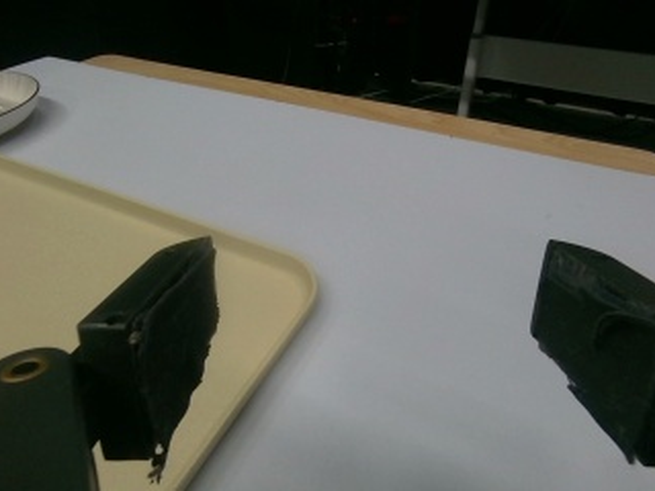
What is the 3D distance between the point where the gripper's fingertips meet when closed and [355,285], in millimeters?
168

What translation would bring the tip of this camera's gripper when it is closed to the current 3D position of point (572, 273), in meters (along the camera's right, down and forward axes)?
(0.037, -0.001, -0.028)

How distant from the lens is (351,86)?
5.691 ft

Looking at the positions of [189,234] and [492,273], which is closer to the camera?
[492,273]

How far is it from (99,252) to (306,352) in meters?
0.163

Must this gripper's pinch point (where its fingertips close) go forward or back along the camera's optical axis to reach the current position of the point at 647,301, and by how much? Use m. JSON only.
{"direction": "back", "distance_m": 0.042}

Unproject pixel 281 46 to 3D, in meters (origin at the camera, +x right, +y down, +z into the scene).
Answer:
(-0.157, -0.682, 1.518)

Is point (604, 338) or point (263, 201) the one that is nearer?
point (604, 338)

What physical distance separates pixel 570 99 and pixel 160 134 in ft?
6.600

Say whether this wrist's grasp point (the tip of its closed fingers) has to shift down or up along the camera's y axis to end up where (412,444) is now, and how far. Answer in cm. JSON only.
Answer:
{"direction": "down", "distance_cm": 8.4}

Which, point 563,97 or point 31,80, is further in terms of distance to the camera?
point 563,97

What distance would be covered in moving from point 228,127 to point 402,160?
183mm

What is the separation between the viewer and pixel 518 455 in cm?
19.5

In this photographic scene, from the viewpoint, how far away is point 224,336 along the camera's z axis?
0.808 feet

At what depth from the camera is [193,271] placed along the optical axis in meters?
0.082

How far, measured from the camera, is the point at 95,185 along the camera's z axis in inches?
14.74

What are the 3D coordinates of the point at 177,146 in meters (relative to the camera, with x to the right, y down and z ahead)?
(-0.143, -0.095, 0.424)

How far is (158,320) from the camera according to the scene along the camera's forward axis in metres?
0.070

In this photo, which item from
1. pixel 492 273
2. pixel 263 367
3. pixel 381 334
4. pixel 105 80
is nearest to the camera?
pixel 263 367

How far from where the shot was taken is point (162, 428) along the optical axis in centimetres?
7.2

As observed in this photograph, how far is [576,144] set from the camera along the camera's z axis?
1.518 ft

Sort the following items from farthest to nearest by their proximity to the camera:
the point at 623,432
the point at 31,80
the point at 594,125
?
the point at 594,125 > the point at 31,80 > the point at 623,432

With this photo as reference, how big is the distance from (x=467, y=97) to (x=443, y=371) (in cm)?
162.9

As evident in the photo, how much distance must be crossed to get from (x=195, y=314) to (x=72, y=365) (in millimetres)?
23

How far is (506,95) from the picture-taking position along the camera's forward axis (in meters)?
2.032

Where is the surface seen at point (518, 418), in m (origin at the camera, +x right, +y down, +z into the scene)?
(0.090, 0.082, 0.208)

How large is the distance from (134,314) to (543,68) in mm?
1821
